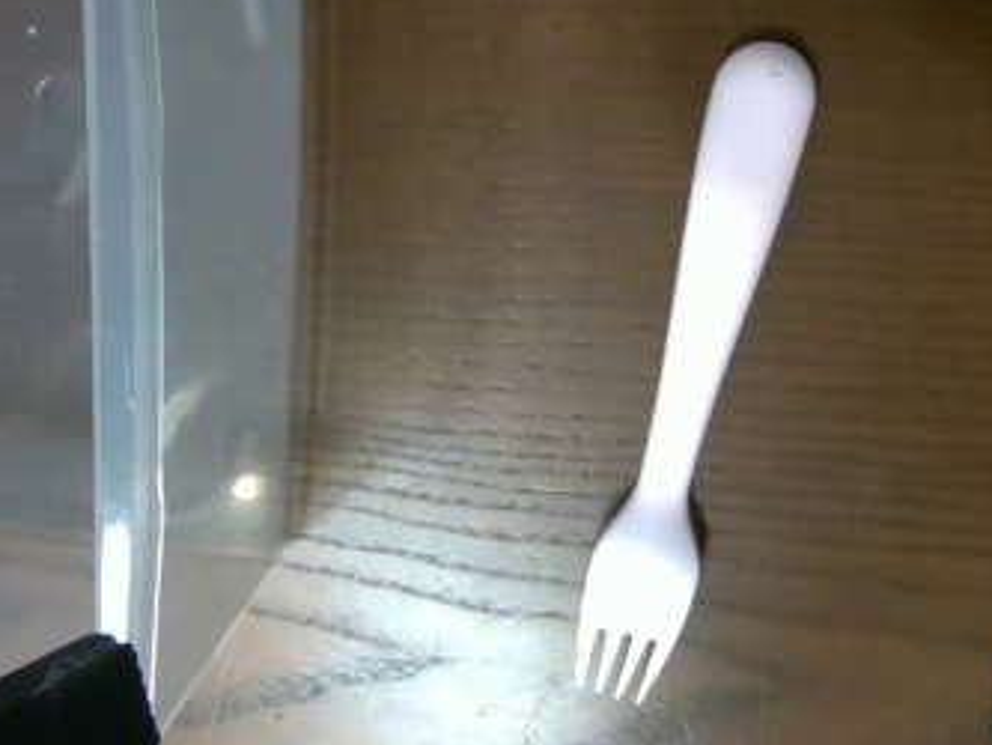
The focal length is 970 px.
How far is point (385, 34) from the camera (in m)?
0.211
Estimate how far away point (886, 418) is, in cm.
22.2
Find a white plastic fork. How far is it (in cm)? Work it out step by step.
Location: (641, 576)
Edge pixels: (614, 693), (776, 43)
Size in the image = √((776 - 614)² + (693 - 43)²) = 670 px
True size ≈ 15.8 cm
Depth = focal length · true size / size in the image = 970 · 15.8 / 670 = 22.9 cm
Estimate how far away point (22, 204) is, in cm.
22.4
